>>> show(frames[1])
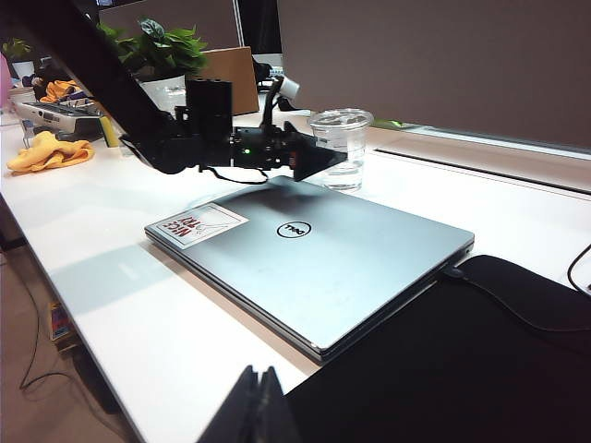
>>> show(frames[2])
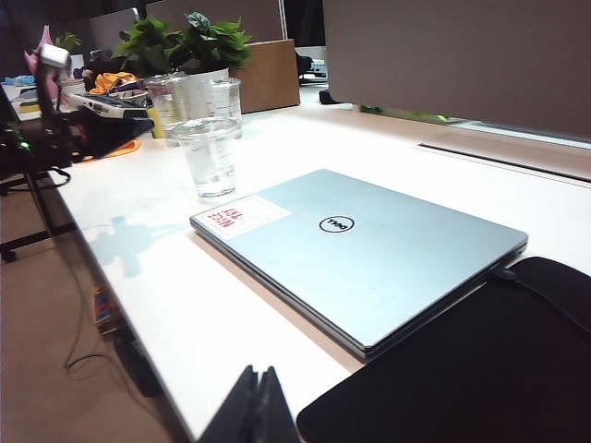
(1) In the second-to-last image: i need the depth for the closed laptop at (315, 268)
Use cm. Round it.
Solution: 41 centimeters.
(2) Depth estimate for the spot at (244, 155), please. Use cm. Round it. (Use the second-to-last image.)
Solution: 55 centimeters.
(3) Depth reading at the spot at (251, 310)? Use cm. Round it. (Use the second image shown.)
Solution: 38 centimeters.
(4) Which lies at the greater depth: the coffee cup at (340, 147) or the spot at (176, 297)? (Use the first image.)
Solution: The coffee cup at (340, 147).
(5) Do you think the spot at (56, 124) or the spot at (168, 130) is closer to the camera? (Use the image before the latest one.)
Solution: The spot at (168, 130).
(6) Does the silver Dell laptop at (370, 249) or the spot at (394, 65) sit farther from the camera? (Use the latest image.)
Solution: The spot at (394, 65).
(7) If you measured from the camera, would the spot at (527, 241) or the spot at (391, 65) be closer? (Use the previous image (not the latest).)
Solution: The spot at (527, 241).
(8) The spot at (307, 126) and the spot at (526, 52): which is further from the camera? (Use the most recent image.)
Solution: The spot at (307, 126).
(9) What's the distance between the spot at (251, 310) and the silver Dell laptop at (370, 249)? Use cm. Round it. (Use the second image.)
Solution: 13 centimeters.
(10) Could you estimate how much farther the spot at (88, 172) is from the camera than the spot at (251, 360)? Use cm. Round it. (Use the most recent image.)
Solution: 50 centimeters.
